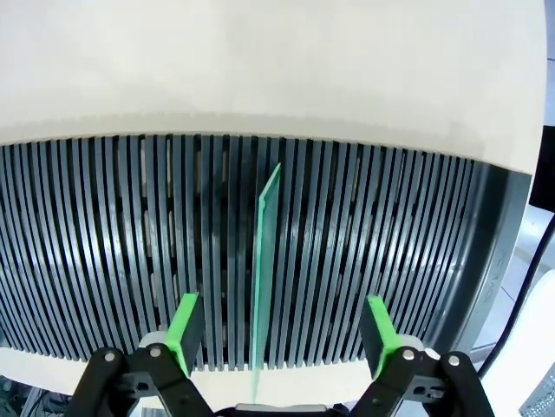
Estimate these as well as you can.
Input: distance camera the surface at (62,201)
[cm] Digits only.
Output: 16.4
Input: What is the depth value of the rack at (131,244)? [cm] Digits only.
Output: 17.7
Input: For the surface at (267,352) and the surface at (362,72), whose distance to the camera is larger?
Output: surface at (267,352)
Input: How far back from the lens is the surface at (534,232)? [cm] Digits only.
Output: 136.3
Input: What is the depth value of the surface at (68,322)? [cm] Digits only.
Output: 19.1
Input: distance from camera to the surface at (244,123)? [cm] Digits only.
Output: 18.3
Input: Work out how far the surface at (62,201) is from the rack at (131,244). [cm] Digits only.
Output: 5.5
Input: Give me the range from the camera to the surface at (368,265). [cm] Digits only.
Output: 20.9
